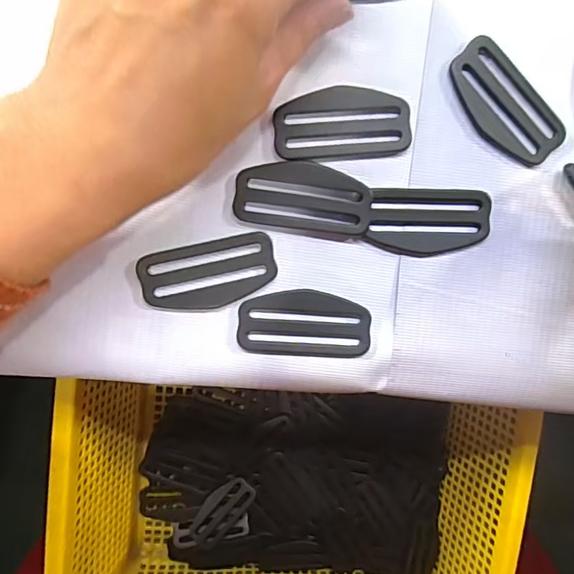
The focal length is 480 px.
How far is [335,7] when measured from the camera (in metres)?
0.184

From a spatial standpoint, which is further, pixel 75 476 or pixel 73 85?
pixel 75 476

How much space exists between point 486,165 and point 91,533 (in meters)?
0.338

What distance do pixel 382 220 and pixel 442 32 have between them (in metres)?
0.084

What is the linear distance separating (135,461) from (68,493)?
0.094m

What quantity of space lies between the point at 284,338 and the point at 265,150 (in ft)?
0.274

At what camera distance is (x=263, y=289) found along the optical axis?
217 mm

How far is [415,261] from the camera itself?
215 millimetres

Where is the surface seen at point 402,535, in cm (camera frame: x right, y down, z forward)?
(9.6, 20.7, 38.2)

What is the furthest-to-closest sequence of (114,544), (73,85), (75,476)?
(114,544), (75,476), (73,85)

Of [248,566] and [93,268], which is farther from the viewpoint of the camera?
[248,566]

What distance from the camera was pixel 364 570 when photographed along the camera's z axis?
0.394 meters

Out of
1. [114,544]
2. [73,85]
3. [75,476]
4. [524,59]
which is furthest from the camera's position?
[114,544]

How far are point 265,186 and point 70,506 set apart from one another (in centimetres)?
23.0

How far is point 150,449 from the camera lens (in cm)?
38.7

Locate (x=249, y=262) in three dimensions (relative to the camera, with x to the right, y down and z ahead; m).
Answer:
(-0.016, -0.010, 0.216)

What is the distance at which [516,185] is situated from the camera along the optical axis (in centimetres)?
21.2

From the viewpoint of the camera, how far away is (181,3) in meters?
0.135

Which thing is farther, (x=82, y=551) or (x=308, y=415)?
(x=308, y=415)

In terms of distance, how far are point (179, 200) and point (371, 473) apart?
0.281m

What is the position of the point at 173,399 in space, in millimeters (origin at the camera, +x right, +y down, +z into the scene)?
(-90, 91, 388)

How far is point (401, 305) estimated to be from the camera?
8.49 inches

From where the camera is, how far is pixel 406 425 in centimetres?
38.7
